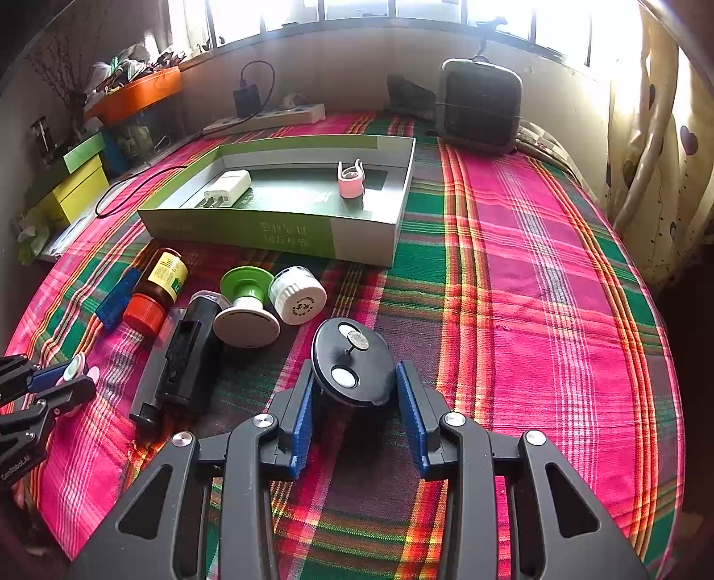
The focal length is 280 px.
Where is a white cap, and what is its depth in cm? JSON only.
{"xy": [297, 295], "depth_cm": 13.3}
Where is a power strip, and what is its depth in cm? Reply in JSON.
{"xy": [268, 118], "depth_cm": 41.9}
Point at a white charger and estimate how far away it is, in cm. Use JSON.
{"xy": [228, 188], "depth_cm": 22.5}
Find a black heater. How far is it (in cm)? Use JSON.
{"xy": [480, 107], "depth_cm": 26.7}
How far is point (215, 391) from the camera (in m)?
0.13
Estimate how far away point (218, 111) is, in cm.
50.2
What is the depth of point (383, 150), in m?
0.25
